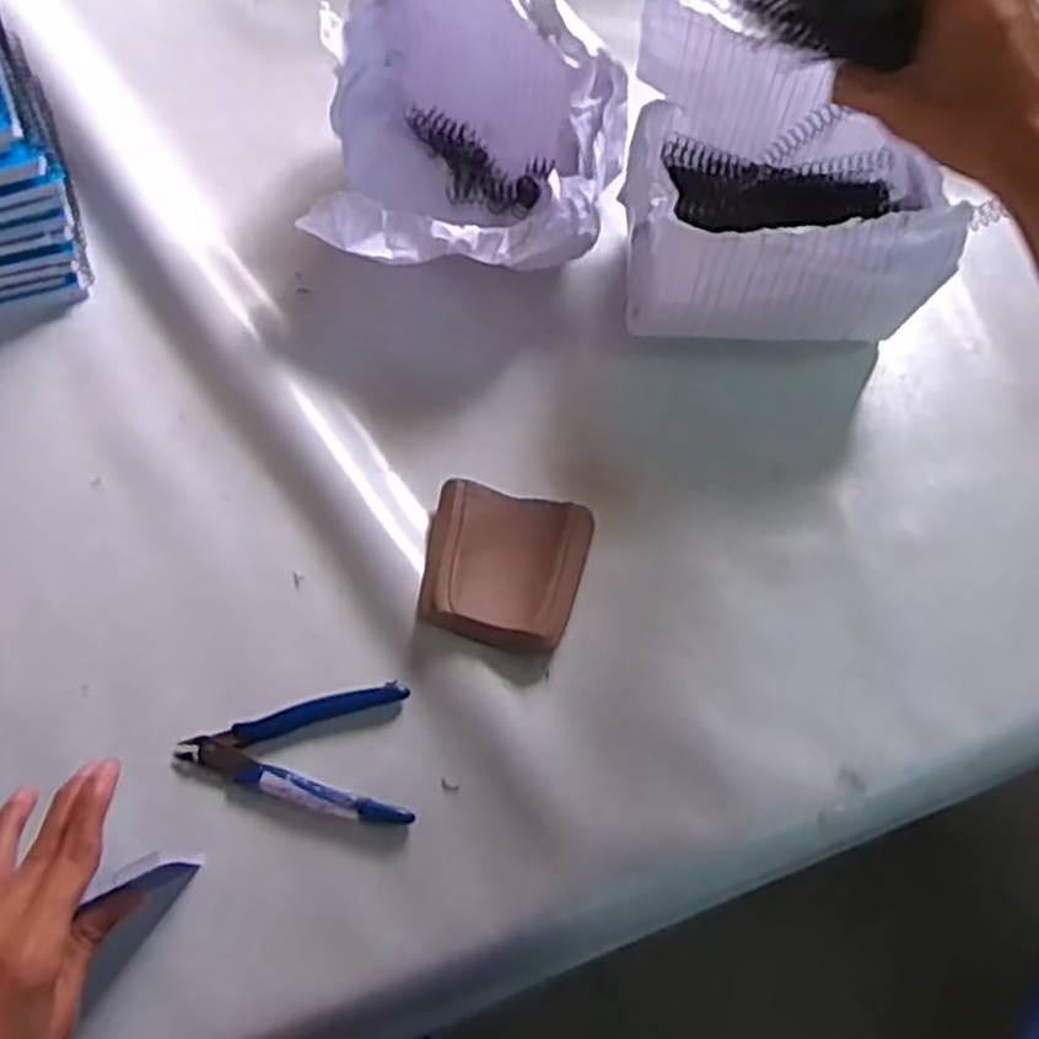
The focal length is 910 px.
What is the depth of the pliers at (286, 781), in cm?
46.7
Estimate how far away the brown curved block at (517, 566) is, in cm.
51.2
